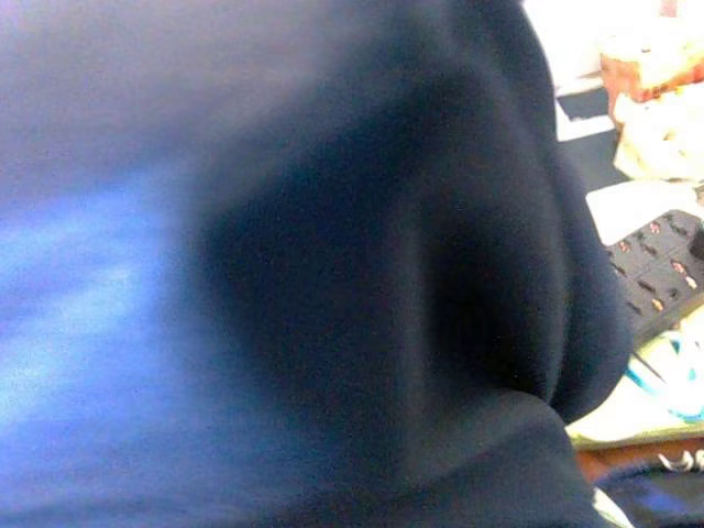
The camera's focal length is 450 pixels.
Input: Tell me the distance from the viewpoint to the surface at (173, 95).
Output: About 6.1 cm.
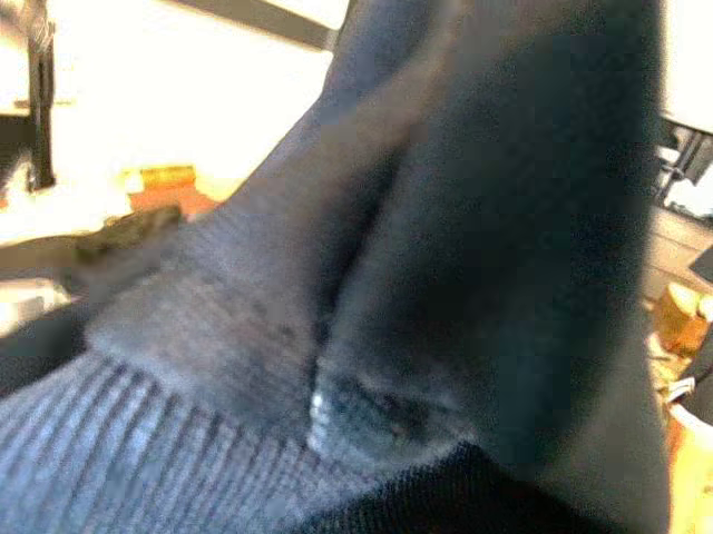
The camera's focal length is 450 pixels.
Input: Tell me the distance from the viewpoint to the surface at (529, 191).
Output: About 6.6 cm.
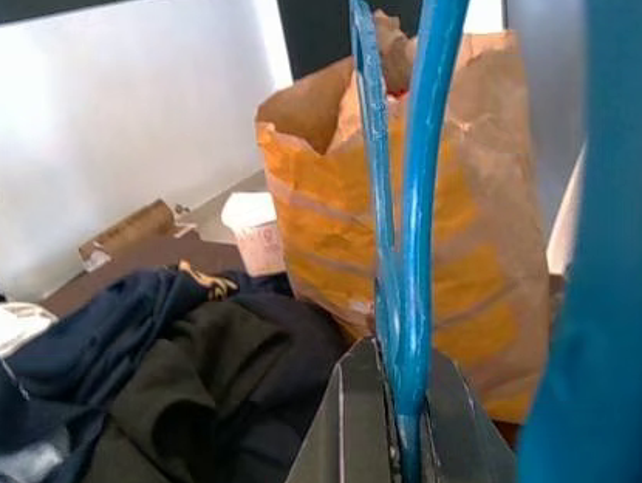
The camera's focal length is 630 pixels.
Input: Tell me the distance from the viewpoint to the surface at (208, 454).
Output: About 31.1 cm.
